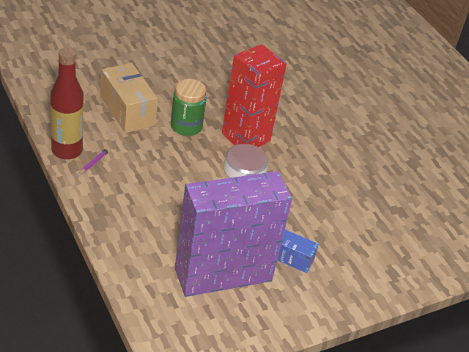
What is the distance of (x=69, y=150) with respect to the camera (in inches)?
67.09

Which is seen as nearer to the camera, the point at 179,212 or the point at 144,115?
the point at 179,212

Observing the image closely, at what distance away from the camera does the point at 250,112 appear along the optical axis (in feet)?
5.647

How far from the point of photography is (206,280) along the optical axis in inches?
59.05

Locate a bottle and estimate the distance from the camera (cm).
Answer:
(67,108), 163.2 cm

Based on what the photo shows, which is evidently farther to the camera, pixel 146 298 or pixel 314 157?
pixel 314 157

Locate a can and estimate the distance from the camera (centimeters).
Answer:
[245, 160], 172.9 centimeters

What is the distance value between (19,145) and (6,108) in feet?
0.575

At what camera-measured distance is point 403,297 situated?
1.576 m

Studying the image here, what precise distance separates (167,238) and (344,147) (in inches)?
18.07

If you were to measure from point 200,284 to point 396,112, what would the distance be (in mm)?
693

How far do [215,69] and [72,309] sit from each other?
0.710 m

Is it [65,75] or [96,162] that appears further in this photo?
[96,162]

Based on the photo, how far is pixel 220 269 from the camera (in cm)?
149.1

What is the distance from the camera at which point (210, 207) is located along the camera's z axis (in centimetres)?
138.4

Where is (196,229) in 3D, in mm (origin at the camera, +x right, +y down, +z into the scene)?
(-60, 83, 1398)

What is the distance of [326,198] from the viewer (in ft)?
5.687

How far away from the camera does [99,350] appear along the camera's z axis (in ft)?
7.022

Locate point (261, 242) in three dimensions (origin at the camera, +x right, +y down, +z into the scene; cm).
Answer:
(4.5, 10.9, 147.6)
